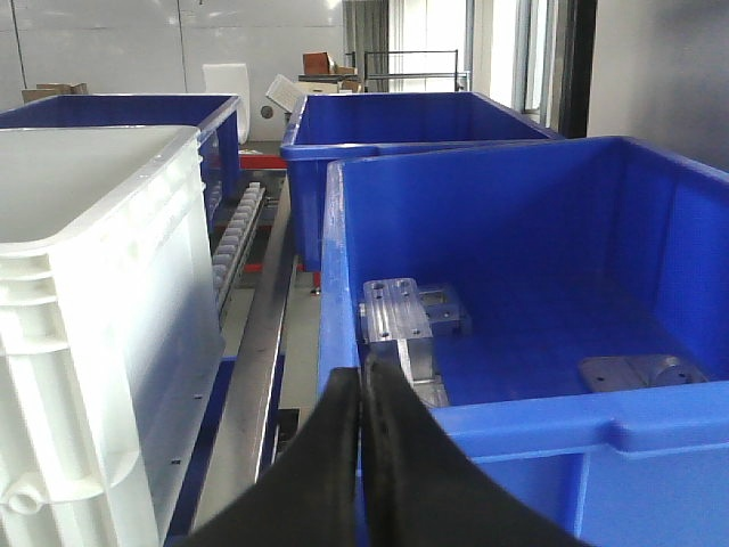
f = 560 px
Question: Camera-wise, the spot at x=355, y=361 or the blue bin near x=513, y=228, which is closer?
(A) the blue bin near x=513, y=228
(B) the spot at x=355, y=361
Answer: (B) the spot at x=355, y=361

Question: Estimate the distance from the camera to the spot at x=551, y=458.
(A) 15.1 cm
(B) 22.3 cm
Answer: (B) 22.3 cm

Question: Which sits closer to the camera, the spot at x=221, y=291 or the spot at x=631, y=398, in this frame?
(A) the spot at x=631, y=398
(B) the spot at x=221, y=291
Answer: (A) the spot at x=631, y=398

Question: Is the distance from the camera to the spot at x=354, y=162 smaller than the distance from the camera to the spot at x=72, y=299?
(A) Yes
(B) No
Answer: (B) No

